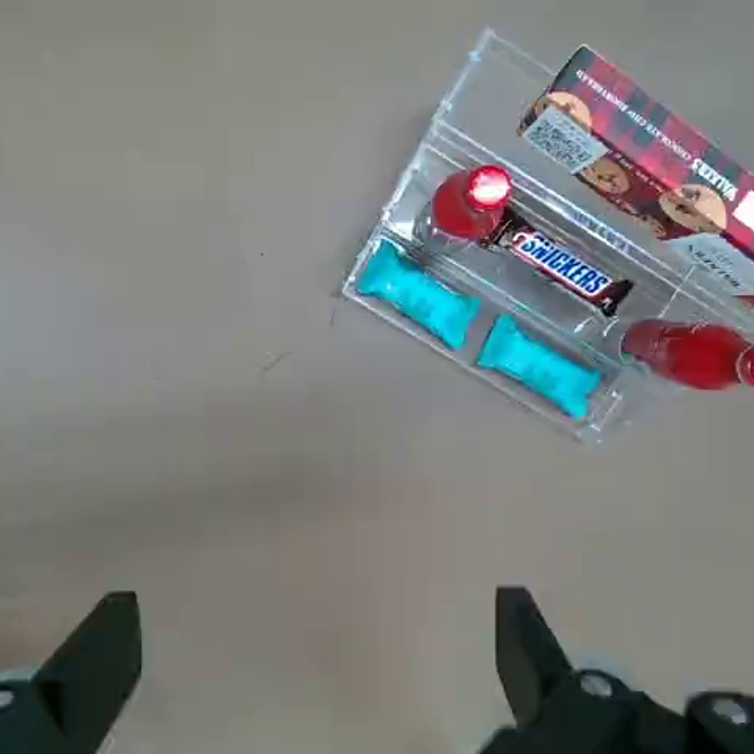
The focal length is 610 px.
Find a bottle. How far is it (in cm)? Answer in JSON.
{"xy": [706, 357], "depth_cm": 43.8}
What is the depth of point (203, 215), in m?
0.628
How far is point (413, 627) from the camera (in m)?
0.690
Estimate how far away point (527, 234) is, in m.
0.531
